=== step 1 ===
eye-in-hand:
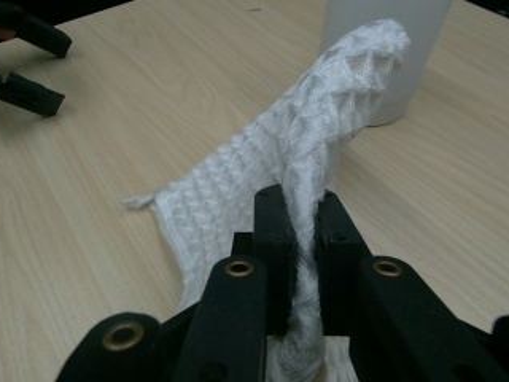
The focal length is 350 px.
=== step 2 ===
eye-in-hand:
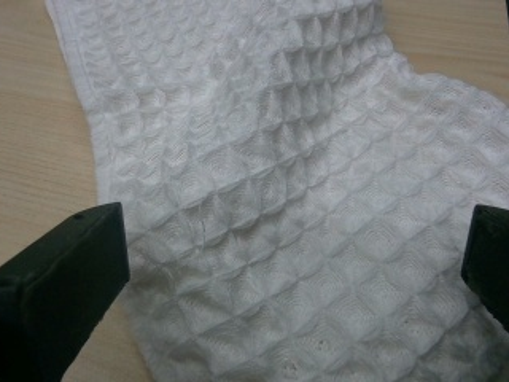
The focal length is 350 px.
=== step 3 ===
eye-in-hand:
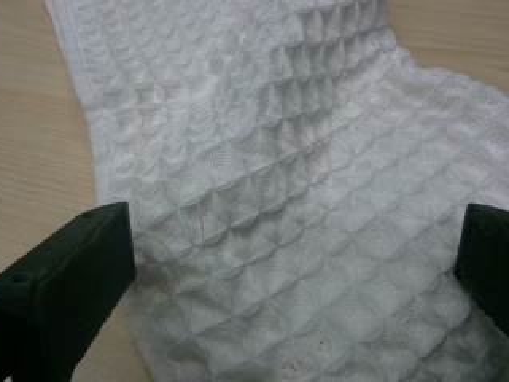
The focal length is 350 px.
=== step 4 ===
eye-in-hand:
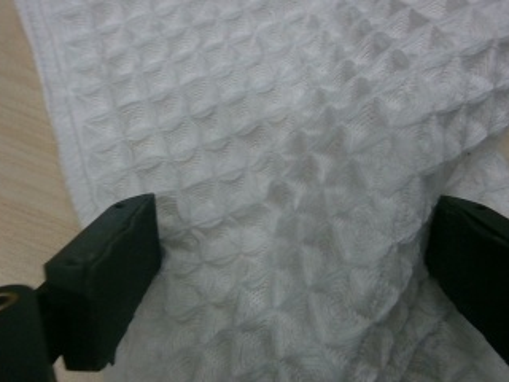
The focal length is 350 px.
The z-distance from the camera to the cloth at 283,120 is eleven centimetres.
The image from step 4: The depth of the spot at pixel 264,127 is eleven centimetres.
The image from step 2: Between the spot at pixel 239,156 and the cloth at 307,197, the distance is three centimetres.
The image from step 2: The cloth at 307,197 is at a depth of eleven centimetres.
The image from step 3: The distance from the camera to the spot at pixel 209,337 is nine centimetres.
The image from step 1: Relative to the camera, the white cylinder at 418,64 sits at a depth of twenty-five centimetres.
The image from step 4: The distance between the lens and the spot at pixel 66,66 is twelve centimetres.
